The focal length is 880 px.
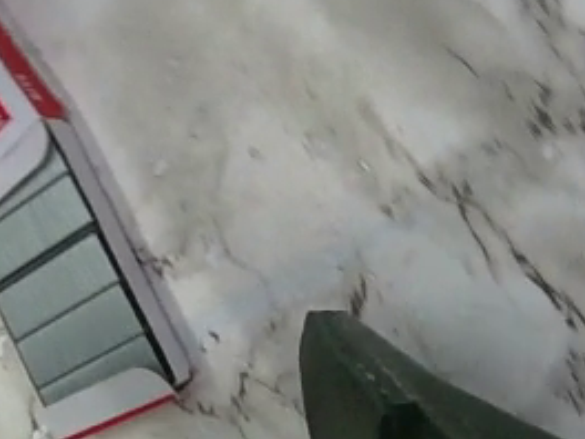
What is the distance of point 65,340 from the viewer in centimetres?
20.6

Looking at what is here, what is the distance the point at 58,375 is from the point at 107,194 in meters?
0.047

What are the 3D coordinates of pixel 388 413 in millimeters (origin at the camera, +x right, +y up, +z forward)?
(10, -22, 100)

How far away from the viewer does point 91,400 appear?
20.6 centimetres

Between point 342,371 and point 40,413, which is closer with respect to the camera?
point 342,371

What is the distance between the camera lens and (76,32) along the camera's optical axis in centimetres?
19.7

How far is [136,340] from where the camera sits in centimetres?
20.2

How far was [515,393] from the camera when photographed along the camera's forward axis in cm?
17.2

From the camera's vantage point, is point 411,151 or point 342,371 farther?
point 411,151

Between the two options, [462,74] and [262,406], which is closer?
[462,74]

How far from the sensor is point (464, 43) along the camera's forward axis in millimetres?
165

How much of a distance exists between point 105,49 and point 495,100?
8.6 centimetres

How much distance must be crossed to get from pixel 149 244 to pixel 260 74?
0.155ft

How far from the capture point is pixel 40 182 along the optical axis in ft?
0.647

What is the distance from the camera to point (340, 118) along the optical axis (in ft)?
0.578

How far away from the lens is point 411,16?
16.8 cm

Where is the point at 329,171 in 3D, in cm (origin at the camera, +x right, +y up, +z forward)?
(0.7, 1.0, 17.9)

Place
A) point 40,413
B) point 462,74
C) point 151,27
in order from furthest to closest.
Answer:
point 40,413
point 151,27
point 462,74

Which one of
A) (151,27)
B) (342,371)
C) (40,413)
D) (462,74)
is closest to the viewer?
(342,371)

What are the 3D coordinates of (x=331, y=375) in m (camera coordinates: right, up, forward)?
(0.005, -0.023, 0.130)

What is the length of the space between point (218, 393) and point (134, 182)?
5.1 cm

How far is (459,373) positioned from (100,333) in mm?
82
